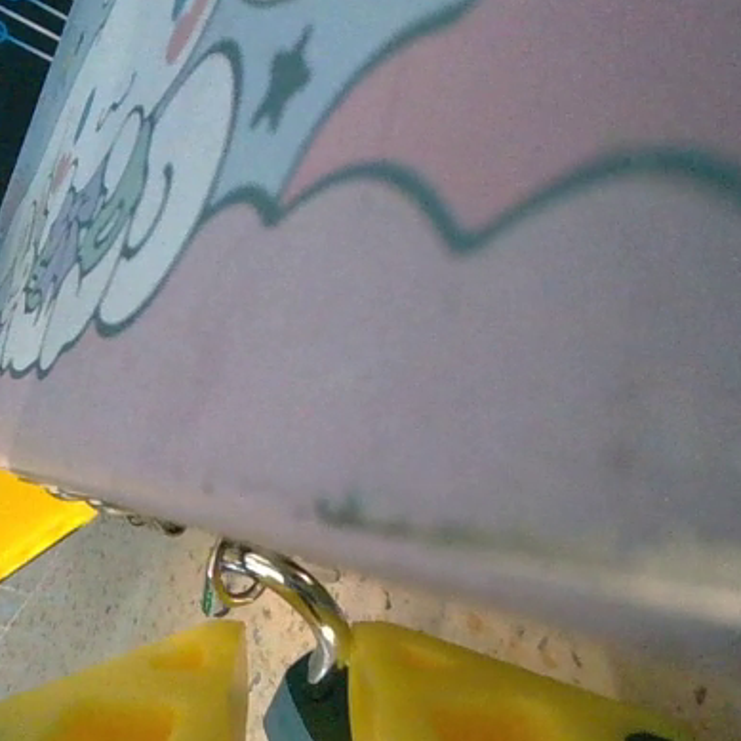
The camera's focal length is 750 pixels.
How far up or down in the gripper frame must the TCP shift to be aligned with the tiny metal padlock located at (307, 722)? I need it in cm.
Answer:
down by 1.3 cm
